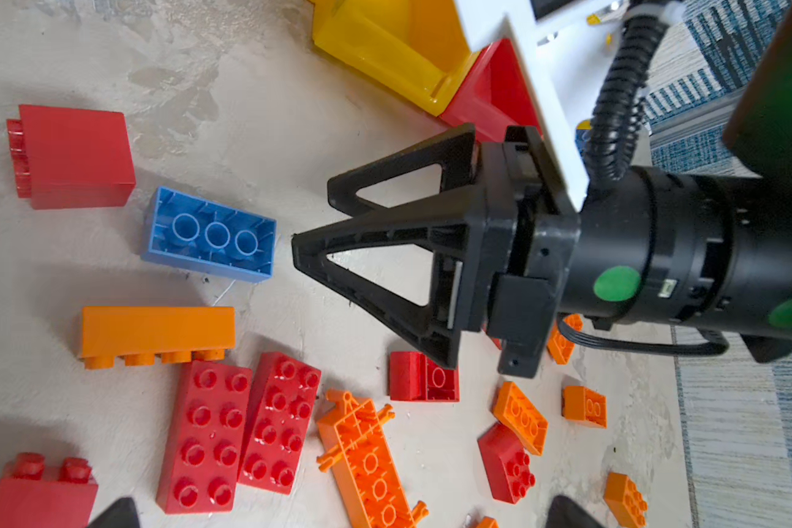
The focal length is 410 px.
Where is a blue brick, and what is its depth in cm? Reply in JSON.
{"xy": [215, 239], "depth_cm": 21.9}
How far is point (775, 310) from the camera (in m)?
0.141
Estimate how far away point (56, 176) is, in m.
0.163
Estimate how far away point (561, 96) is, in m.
0.137
